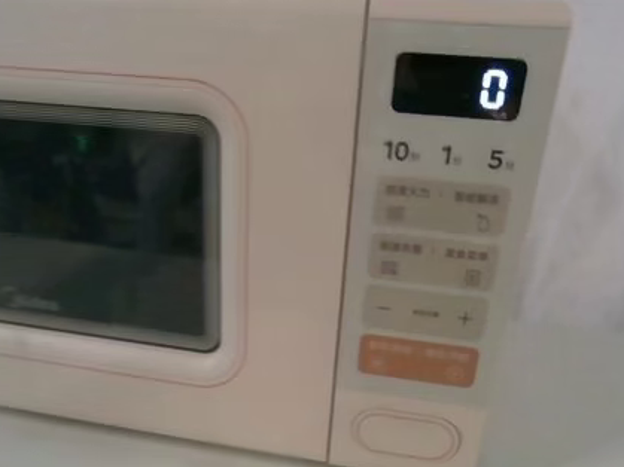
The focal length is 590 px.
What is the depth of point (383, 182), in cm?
26.0
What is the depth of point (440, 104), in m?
0.243
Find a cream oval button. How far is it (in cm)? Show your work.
Pixel: (383, 432)
Edges: (353, 427), (459, 443)
Apparent size = √((459 - 353)² + (443 - 427)²) = 107 px
Physical size ≈ 5.7 cm
Depth = focal length × physical size / apparent size = 590 × 5.7 / 107 = 31.4 cm
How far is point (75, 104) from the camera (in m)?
0.271
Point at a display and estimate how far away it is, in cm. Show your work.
Pixel: (437, 84)
Edges: (394, 82), (524, 90)
Apparent size = √((524 - 394)² + (90 - 82)²) = 130 px
Physical size ≈ 5.2 cm
Depth = focal length × physical size / apparent size = 590 × 5.2 / 130 = 23.6 cm
